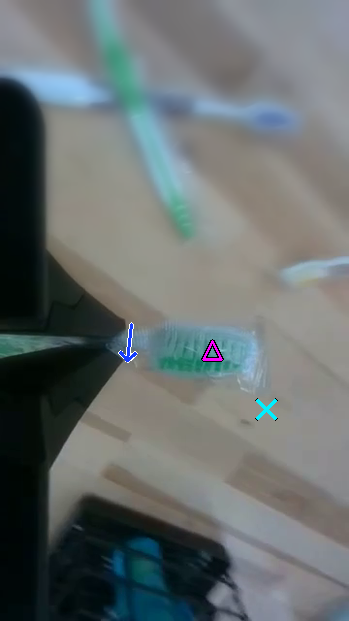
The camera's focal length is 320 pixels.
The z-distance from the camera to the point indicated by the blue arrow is 23cm.
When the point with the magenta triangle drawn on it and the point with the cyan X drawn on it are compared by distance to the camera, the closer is the point with the magenta triangle drawn on it.
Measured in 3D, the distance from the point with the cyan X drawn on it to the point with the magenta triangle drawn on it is 19cm.
